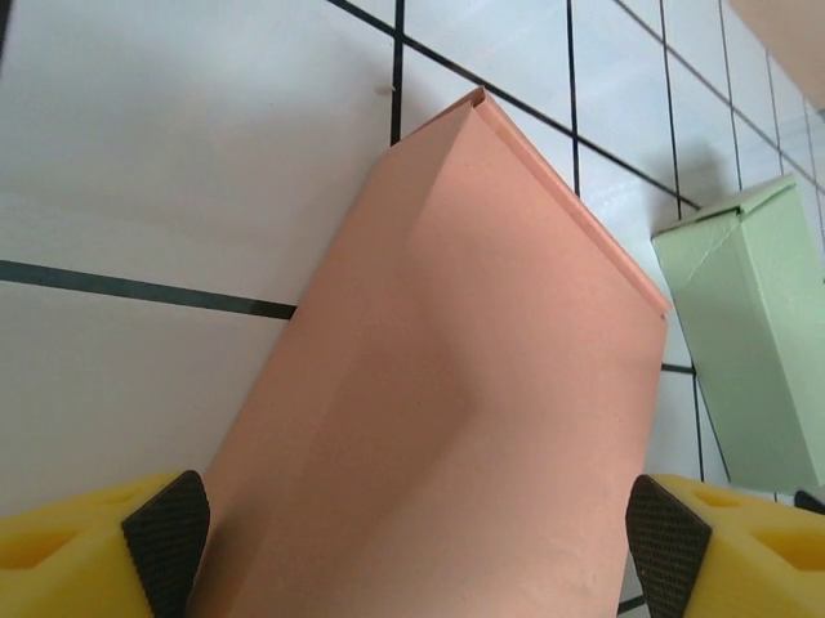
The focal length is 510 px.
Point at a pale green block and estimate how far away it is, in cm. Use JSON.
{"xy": [740, 264], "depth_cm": 23.9}
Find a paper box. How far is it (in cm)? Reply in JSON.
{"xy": [431, 456], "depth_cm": 10.5}
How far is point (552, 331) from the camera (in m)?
0.138
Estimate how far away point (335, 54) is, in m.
0.154
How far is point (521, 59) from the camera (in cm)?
21.3
